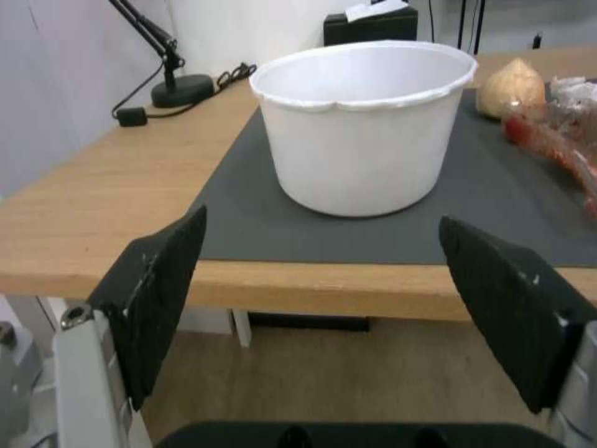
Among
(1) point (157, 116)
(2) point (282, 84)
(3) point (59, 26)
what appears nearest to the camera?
(2) point (282, 84)

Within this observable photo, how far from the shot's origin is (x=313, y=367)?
1083 mm

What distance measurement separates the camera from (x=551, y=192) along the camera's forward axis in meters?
0.285

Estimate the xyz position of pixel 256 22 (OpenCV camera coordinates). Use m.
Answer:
(-0.116, -0.422, 0.830)

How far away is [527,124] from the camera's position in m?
0.334

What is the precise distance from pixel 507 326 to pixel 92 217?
1.331ft

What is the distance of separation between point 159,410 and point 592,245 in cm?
116.8

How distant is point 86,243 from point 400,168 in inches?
12.73

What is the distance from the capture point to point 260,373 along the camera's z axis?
1090 millimetres

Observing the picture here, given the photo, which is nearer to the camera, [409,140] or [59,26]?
[409,140]

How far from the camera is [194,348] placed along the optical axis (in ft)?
3.912

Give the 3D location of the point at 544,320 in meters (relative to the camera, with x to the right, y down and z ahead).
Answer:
(0.062, 0.018, 0.075)

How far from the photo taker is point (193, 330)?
1.258 m

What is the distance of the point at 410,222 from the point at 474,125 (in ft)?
0.721

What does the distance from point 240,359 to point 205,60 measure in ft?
2.595

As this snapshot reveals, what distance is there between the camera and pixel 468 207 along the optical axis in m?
0.286

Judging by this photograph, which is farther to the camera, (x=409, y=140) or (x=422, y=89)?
(x=422, y=89)

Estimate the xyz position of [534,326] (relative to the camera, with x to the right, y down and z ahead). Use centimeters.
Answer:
(6.2, 2.0, 7.8)

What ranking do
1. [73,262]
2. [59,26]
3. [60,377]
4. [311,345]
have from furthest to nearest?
[311,345]
[59,26]
[73,262]
[60,377]

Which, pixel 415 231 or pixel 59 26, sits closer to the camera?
pixel 415 231

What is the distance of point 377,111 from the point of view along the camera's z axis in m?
0.226

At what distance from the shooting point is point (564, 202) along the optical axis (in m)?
0.272

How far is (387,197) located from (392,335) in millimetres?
964
